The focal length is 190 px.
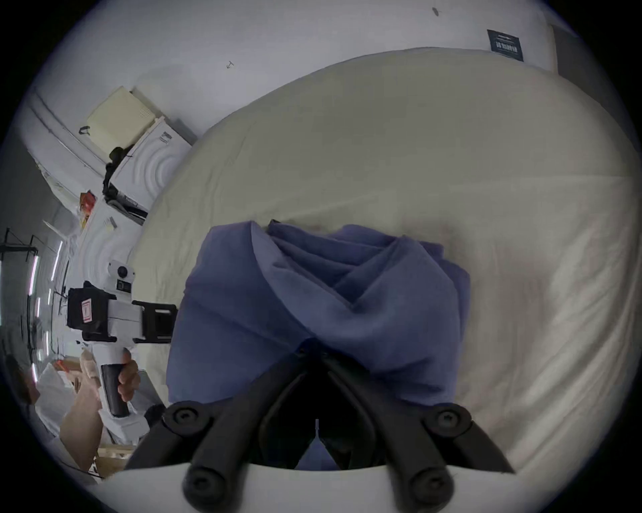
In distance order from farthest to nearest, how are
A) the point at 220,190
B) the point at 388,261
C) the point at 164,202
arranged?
the point at 164,202 > the point at 220,190 > the point at 388,261

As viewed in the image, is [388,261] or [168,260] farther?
[168,260]

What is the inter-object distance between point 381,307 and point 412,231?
61 millimetres

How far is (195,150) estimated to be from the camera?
77.4cm

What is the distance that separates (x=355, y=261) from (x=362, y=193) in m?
0.064

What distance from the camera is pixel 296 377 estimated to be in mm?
70

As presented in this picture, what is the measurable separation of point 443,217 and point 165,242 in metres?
0.541

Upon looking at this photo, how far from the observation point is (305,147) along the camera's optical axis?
229 millimetres

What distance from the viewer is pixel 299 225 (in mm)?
169

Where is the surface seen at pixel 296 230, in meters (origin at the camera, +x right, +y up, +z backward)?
(-0.020, 0.022, -0.155)

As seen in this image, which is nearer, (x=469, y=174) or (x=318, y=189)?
(x=469, y=174)

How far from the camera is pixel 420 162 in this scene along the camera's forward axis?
0.140 meters

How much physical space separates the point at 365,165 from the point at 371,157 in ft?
0.039

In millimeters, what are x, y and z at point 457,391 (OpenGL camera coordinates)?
(79, -78, -72)

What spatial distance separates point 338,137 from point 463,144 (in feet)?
0.475

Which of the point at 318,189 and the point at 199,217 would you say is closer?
the point at 318,189

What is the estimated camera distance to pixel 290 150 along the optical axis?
24.3 cm

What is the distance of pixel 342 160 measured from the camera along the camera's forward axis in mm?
183

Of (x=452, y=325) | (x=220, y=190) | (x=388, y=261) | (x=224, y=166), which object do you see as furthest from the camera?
(x=224, y=166)

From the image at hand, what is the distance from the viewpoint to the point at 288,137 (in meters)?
0.269

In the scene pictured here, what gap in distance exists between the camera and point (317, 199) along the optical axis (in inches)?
6.84

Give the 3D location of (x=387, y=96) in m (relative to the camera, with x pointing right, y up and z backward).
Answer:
(0.102, 0.246, -0.212)

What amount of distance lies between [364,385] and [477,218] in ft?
0.417
